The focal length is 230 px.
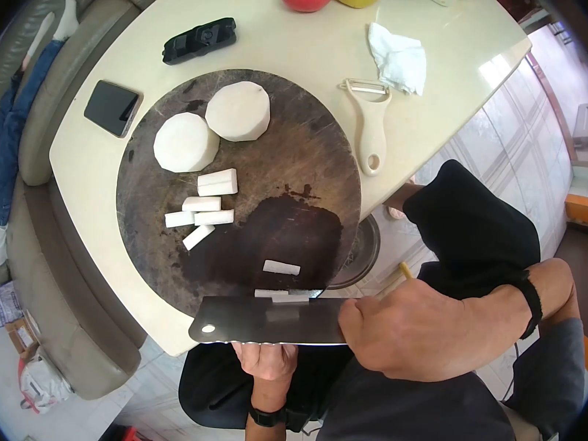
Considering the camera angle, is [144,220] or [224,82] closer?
[224,82]

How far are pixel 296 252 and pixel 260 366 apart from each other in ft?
0.418

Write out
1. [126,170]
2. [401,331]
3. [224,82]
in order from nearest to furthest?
[401,331] < [224,82] < [126,170]

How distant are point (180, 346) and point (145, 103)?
1.341ft

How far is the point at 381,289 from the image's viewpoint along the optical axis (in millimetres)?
765

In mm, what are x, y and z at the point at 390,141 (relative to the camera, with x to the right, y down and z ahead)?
(119, -99, 249)

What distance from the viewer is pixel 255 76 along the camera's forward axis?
0.689 feet

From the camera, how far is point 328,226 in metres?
0.228

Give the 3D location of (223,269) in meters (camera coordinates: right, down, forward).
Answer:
(-0.080, 0.056, 0.246)

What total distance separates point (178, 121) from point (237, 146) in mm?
69

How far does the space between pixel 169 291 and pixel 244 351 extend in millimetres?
131

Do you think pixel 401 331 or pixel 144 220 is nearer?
pixel 401 331

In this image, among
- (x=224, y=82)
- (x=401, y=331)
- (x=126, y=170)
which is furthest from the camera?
(x=126, y=170)

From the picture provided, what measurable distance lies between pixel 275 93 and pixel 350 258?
62.3 centimetres

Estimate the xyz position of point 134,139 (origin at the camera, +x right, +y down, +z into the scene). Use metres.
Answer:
(-0.206, -0.110, 0.228)

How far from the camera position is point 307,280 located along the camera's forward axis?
9.40 inches

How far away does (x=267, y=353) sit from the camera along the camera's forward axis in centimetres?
19.7

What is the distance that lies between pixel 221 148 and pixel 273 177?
2.57 inches

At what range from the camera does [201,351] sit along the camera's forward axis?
1.171 ft

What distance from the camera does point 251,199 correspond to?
0.764ft

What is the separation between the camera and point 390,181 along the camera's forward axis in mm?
256

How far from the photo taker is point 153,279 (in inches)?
9.92
